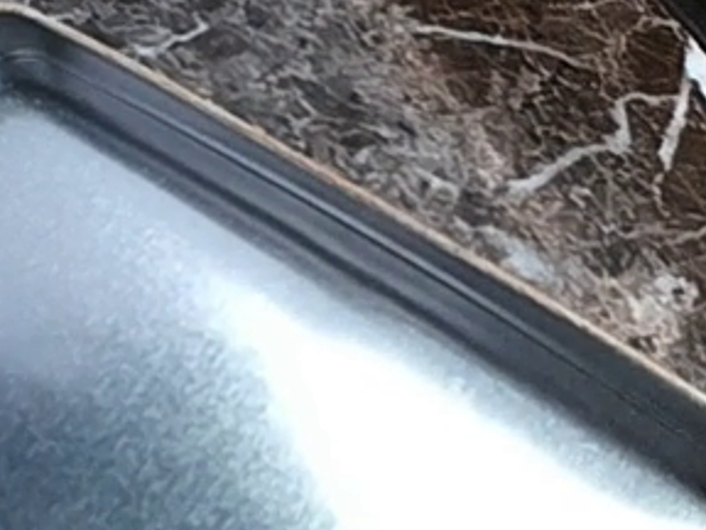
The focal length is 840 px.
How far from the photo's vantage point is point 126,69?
0.450ft

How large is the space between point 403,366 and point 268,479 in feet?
0.090

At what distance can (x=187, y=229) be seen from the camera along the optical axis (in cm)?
13.7

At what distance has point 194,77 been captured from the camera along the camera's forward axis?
0.511 feet

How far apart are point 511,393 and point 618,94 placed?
73 mm

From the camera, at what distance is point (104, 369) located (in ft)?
0.404

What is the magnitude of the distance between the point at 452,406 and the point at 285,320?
0.029 m

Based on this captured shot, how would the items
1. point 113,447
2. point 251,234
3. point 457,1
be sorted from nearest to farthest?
point 113,447
point 251,234
point 457,1

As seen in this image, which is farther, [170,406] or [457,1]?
[457,1]

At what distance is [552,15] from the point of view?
0.579ft

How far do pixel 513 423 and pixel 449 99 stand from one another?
0.065 metres

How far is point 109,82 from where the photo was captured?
0.464 feet

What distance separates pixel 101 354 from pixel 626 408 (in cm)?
8.2

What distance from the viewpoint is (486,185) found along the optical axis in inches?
5.91

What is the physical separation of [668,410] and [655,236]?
0.039 meters

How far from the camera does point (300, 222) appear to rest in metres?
0.138

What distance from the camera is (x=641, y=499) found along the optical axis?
0.122 metres

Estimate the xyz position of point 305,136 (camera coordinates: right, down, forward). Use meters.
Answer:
(-0.008, -0.023, 0.151)

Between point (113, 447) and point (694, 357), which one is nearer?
point (113, 447)

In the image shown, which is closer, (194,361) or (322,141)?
(194,361)

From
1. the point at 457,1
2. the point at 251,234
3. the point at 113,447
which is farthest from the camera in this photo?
the point at 457,1

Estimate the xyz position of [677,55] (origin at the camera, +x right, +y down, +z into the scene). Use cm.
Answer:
(7.3, -4.7, 17.6)

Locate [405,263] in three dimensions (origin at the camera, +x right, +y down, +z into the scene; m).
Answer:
(0.008, 0.000, 0.134)
